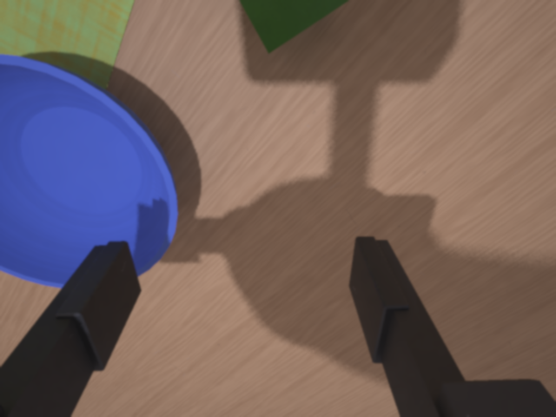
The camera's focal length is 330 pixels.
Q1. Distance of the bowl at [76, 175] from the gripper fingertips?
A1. 103 millimeters.

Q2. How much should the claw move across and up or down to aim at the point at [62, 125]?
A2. Left 84 millimeters, then up 37 millimeters.

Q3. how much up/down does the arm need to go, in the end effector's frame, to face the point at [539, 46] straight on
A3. Up 68 millimeters.

